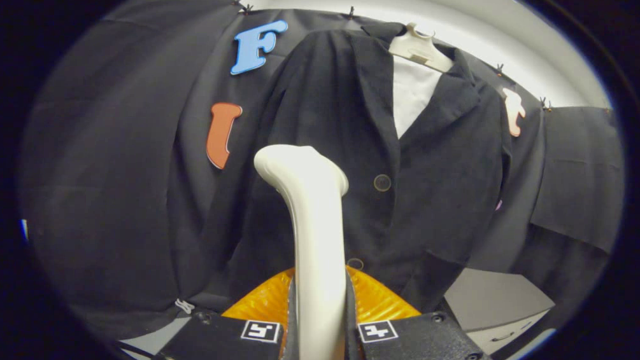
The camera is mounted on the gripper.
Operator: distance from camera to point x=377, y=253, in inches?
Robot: 8.5 inches
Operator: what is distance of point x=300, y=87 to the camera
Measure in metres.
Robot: 0.251 metres
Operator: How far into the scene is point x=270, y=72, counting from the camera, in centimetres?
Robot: 70.5 centimetres
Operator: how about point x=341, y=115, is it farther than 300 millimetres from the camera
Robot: no
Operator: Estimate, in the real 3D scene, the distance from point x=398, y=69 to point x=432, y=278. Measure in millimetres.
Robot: 342 millimetres
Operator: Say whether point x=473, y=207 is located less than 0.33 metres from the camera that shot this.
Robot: yes
